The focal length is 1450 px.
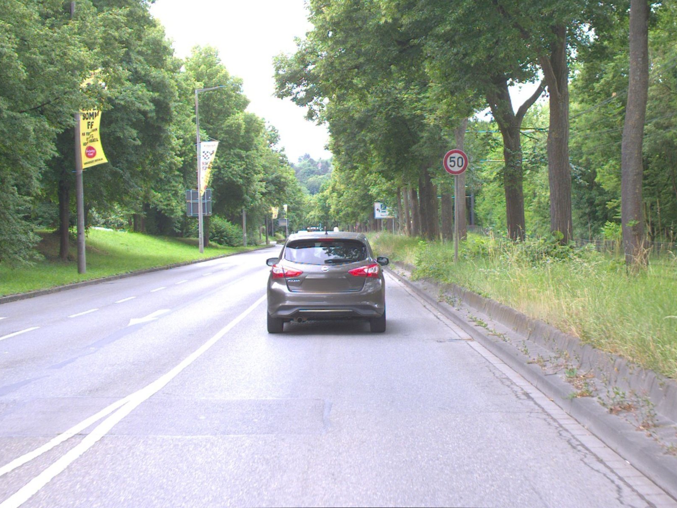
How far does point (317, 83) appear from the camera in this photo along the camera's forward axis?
3900 cm

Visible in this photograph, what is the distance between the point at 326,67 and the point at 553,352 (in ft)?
78.2

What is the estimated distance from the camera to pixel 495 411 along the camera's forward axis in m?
12.4

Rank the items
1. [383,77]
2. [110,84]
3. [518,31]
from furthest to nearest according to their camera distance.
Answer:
1. [110,84]
2. [383,77]
3. [518,31]

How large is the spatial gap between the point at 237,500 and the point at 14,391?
20.1ft

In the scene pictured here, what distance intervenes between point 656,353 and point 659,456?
7.81 feet

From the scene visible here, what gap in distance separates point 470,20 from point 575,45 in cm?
304

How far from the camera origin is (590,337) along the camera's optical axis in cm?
1471

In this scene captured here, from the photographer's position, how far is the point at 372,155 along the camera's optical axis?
66.6 metres

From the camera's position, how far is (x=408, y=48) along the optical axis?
36.2 meters

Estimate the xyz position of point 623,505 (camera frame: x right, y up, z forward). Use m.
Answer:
(1.61, -1.41, 8.18)

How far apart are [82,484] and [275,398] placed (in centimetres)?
465

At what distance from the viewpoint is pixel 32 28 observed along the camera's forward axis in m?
42.9

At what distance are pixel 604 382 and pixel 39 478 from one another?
5851 mm

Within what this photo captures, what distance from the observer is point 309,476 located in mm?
9040

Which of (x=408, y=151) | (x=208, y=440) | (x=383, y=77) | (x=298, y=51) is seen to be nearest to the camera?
(x=208, y=440)

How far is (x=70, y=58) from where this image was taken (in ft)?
139

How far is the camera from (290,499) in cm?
825

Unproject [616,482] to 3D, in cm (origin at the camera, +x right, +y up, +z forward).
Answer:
(170, -139, 886)

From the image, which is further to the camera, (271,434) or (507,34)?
(507,34)

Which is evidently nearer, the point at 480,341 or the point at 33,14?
the point at 480,341

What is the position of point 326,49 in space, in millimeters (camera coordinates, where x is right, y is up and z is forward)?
(-334, 5473, 39017)

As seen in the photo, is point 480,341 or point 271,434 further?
point 480,341
